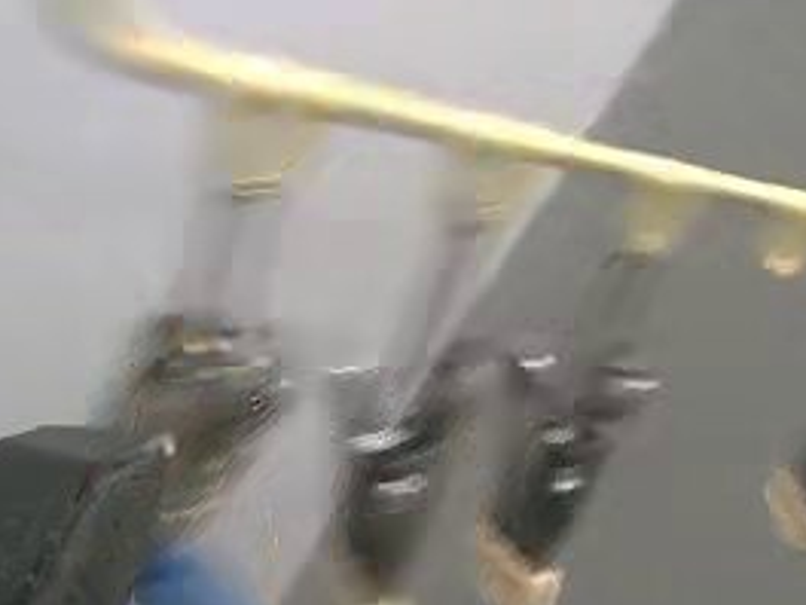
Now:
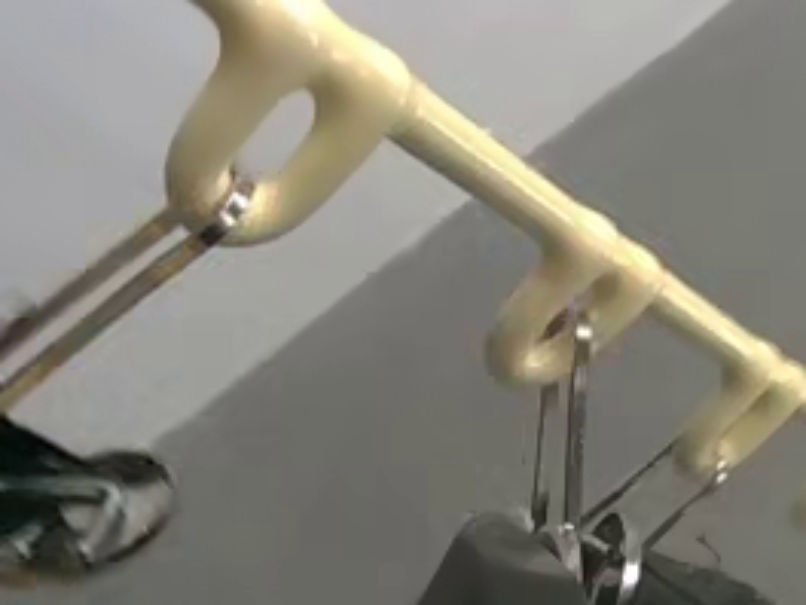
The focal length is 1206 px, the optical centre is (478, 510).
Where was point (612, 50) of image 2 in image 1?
out of view
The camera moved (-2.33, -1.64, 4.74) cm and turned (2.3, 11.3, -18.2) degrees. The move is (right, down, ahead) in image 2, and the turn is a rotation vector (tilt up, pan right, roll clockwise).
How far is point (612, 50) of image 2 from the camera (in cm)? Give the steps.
Match in image 1: out of view, so can't triangulate
Depth by eye ≈ 94.4 cm
